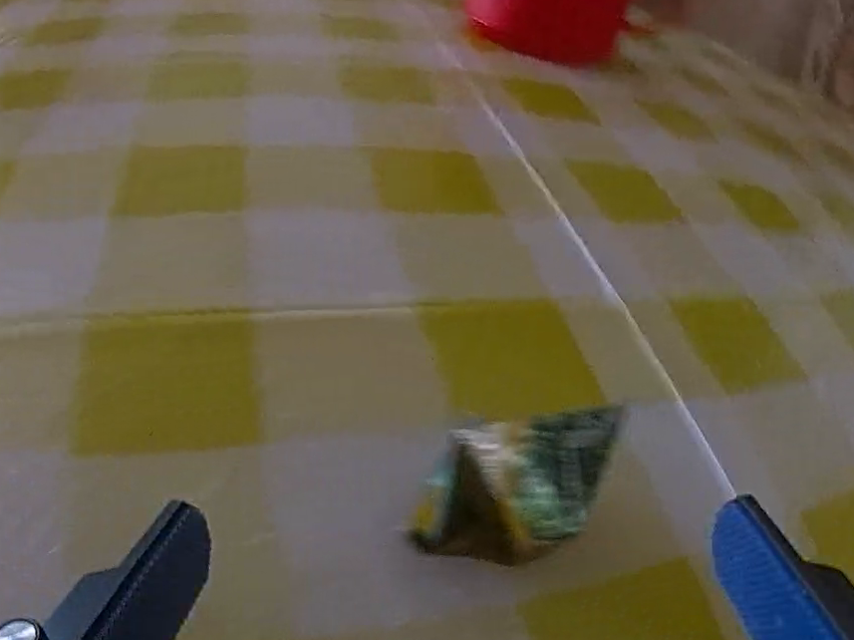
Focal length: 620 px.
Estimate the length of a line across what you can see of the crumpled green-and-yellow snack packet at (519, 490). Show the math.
Actual size ≈ 4.6 cm
Edges: (420, 505), (599, 479)
Size in pixels = √((599 − 420)² + (505 − 479)²) = 181 px
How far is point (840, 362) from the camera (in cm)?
26.2
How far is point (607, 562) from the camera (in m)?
0.161
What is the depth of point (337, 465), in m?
0.164
